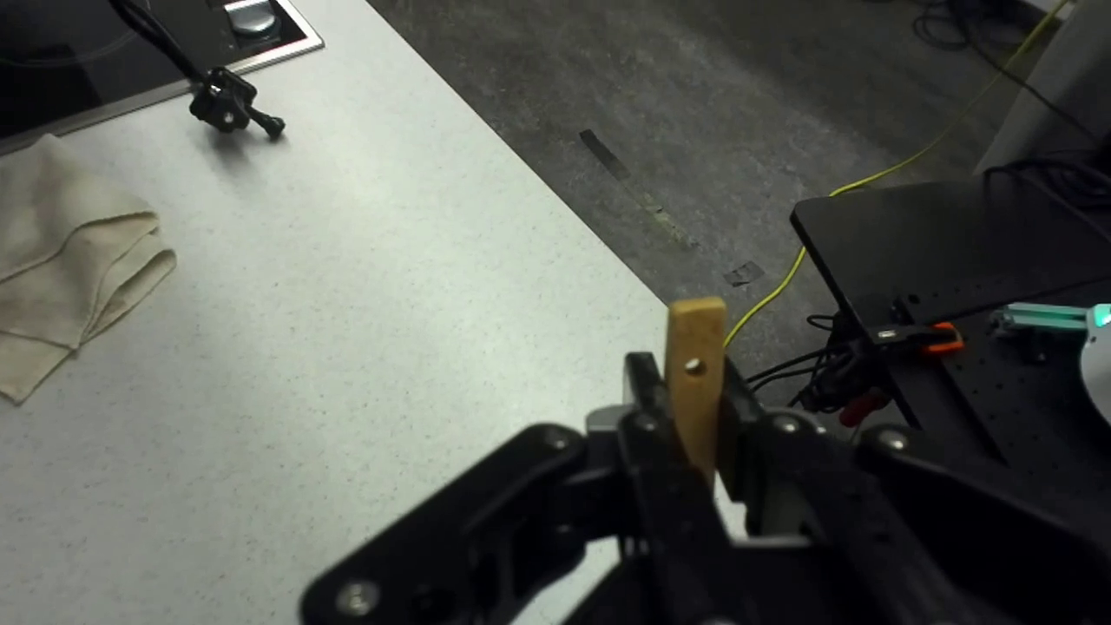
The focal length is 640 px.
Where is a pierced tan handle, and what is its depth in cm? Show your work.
Position in the image: (696, 315)
Opposite edges: (669, 390), (721, 393)
Size in pixels = sqrt((721 - 669)^2 + (393 - 390)^2) = 52 px
Physical size: about 1.2 cm
Distance from the camera = focal length * physical size / size in pixels = 640 * 1.2 / 52 = 14.8 cm
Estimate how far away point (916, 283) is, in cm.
64.3
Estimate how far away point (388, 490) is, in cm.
37.6
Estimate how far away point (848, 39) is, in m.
2.23
